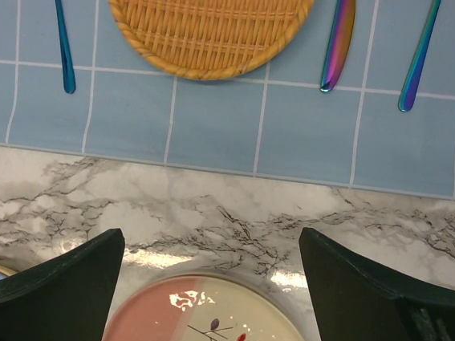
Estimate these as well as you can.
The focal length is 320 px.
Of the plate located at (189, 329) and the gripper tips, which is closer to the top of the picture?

the gripper tips

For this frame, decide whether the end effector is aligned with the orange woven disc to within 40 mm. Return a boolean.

true

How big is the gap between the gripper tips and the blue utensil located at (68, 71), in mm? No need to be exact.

250

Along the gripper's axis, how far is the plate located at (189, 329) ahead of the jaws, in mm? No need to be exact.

11

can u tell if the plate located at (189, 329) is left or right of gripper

left

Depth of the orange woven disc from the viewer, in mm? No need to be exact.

268

